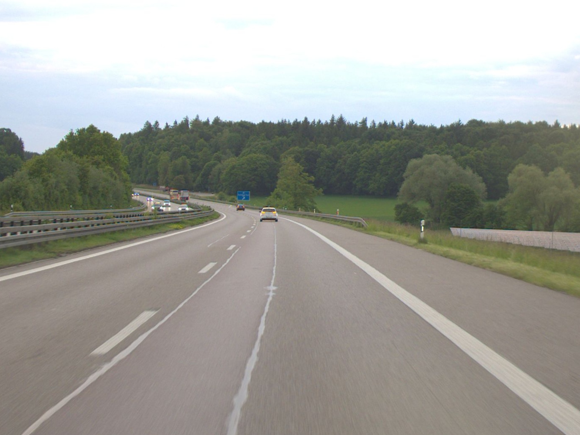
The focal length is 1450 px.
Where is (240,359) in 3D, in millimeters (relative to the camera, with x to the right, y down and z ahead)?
(-486, 1382, 14208)

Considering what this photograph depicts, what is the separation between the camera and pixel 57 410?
10635mm

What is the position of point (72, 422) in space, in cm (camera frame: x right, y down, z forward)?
(-150, 141, 1000)

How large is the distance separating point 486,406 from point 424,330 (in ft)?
21.4

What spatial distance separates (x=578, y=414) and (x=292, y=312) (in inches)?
400

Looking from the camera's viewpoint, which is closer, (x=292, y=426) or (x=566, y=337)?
(x=292, y=426)

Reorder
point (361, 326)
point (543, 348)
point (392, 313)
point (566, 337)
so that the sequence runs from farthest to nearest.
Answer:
1. point (392, 313)
2. point (361, 326)
3. point (566, 337)
4. point (543, 348)

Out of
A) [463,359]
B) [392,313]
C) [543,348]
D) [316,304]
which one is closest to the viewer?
[463,359]

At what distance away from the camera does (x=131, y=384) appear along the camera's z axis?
12.2 m

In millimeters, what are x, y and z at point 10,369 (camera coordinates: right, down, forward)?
(-2553, 1375, 13243)

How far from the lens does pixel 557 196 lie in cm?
2620

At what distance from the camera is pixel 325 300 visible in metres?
23.0

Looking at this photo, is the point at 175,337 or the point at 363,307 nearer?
the point at 175,337

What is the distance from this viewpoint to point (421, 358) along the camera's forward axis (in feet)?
47.0

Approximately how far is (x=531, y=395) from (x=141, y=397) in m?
3.13

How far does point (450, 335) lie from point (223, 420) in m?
7.16

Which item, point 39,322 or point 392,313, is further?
point 392,313

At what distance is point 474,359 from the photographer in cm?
1435

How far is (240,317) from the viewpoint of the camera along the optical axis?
772 inches

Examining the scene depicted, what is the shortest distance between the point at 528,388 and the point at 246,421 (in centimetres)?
288

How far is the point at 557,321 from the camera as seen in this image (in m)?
19.1

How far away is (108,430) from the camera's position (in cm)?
971

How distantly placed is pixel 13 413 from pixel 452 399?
339cm
